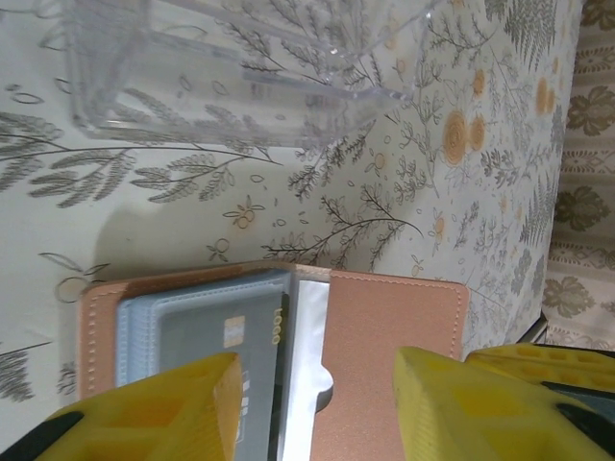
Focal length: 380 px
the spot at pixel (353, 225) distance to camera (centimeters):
20.4
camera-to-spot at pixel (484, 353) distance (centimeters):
17.9
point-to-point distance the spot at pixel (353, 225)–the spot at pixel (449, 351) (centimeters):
7.9
